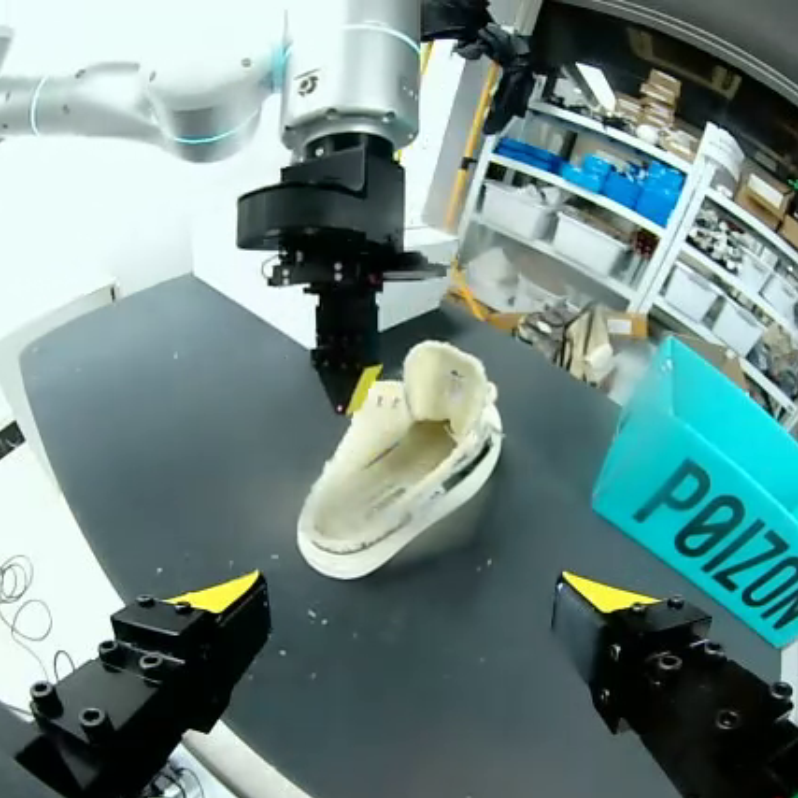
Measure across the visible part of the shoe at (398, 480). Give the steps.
True size ≈ 21.4 cm
Endpoints: (336, 578), (477, 360)
Size in the image = √((477 − 336)² + (578 − 360)²) = 260 px
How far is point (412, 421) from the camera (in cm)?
36.6
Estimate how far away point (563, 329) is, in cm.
170.3
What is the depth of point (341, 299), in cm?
24.8
